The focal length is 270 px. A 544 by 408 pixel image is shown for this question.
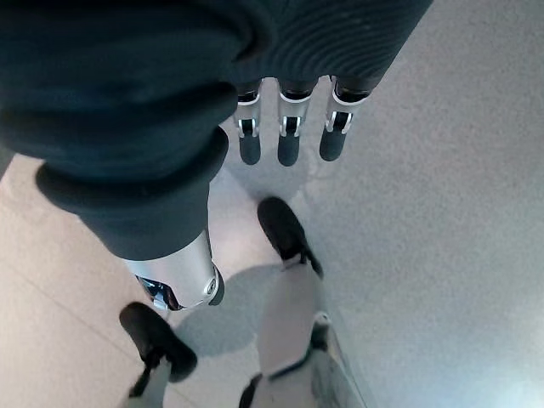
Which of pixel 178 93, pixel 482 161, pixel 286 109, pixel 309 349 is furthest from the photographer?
pixel 482 161

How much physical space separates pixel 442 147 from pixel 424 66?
148 millimetres

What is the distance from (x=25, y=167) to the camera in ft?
1.904

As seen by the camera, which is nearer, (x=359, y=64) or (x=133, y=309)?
(x=359, y=64)

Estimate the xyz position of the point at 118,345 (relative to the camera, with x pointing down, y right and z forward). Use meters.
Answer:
(0.303, -0.330, 0.635)

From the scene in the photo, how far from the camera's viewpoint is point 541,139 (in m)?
0.479

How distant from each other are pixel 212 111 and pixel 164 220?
41mm

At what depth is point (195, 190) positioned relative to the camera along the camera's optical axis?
8.7 centimetres

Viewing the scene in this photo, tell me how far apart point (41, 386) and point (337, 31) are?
95.0cm

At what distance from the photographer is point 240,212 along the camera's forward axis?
0.567m

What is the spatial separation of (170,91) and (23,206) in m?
0.737

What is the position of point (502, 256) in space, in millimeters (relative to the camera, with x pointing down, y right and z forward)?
(76, 472, 519)

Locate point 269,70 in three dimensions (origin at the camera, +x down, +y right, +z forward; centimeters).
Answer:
(-4.8, 0.4, 8.8)

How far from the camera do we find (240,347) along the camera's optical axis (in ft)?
1.991

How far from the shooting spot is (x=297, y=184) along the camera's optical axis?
543mm

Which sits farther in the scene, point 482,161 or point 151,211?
point 482,161

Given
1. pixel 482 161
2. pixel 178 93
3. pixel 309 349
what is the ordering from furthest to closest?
pixel 482 161 > pixel 309 349 > pixel 178 93

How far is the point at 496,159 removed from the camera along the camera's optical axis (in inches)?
19.43

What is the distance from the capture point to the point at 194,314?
0.608 meters

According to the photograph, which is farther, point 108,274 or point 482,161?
point 108,274

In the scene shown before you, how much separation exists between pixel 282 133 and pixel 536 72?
57.8 cm

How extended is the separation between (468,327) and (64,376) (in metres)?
0.926

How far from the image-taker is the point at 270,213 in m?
0.532
